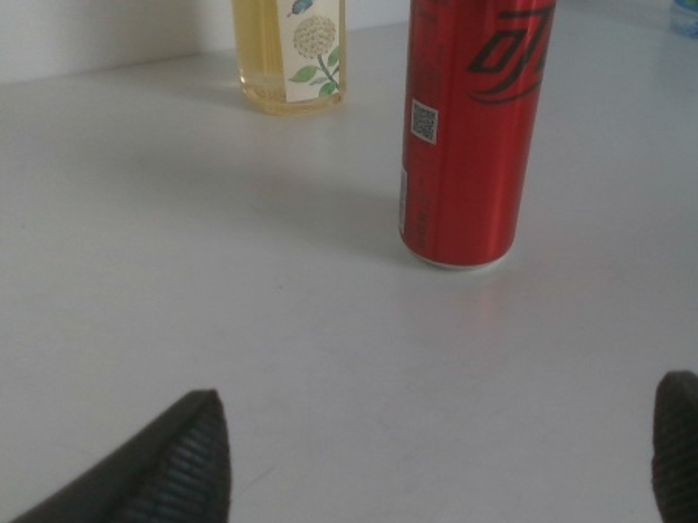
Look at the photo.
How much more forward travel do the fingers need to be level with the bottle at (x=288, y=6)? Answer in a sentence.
The fingertips would draw level with the bottle at (x=288, y=6) after a forward move of 333mm.

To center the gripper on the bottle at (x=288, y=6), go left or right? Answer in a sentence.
In the photo, the bottle at (x=288, y=6) is found to the left of the gripper.

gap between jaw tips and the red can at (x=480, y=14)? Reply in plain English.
Straight-line range from the fingertips to the red can at (x=480, y=14): 176mm.

